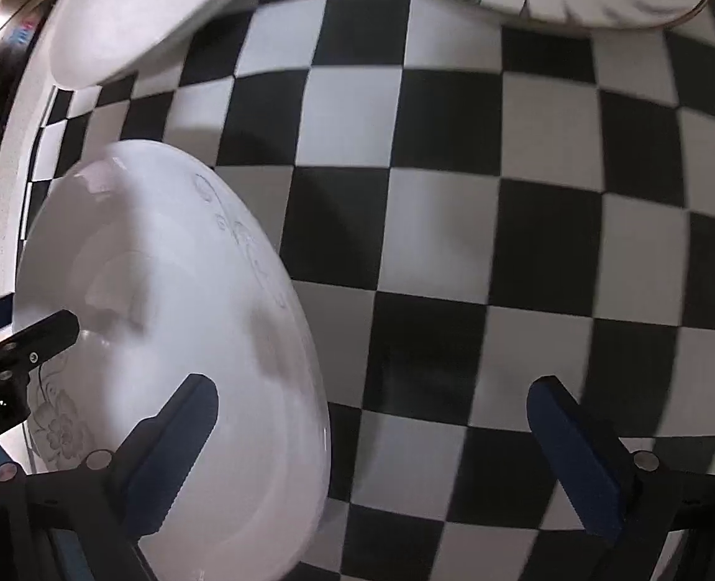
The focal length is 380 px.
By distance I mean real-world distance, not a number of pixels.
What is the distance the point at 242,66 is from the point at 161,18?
4.29 inches

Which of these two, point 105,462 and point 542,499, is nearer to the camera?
point 105,462

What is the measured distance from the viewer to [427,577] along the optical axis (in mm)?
173

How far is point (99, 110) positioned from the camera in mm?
223

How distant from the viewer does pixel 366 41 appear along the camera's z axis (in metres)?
0.169

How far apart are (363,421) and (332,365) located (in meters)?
0.032

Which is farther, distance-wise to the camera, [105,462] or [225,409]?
[225,409]

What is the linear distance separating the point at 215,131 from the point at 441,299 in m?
0.153

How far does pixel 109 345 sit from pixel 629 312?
30.6 cm

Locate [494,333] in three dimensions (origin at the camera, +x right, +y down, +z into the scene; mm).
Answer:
(61, 20, 161)

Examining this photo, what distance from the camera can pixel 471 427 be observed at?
0.165 metres

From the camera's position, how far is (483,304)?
16.1 cm

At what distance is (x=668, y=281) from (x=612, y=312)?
0.036 m

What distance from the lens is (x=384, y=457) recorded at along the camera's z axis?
17.7cm

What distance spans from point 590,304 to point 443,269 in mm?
71

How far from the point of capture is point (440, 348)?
0.550 ft

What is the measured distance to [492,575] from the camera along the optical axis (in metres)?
0.163

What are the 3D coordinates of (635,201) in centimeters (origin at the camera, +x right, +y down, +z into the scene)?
(13.0, -4.0, 14.0)

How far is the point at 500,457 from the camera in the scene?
16.2 centimetres

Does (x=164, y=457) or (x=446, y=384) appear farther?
(x=446, y=384)

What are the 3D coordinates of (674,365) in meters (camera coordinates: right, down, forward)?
(0.154, 0.040, 0.136)
